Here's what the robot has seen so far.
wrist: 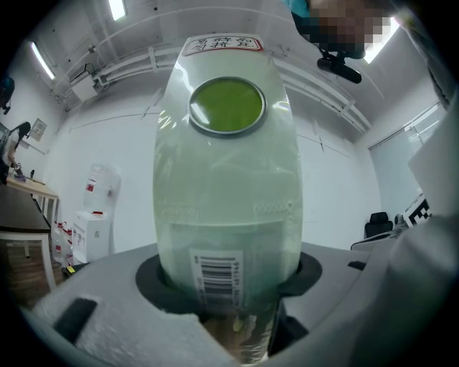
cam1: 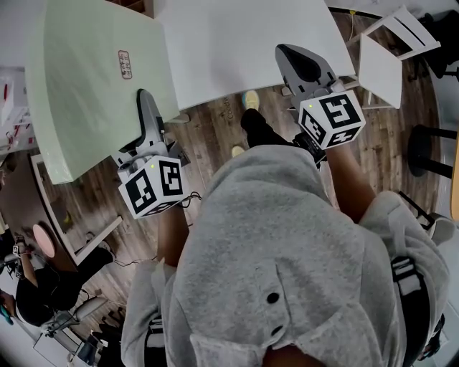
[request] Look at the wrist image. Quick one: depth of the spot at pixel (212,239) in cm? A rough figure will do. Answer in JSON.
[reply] {"answer_cm": 6}
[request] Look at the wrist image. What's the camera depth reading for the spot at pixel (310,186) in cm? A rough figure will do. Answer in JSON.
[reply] {"answer_cm": 104}
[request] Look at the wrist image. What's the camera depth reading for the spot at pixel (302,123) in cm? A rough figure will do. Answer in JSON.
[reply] {"answer_cm": 133}
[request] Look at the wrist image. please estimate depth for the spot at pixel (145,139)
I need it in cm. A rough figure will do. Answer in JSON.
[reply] {"answer_cm": 96}
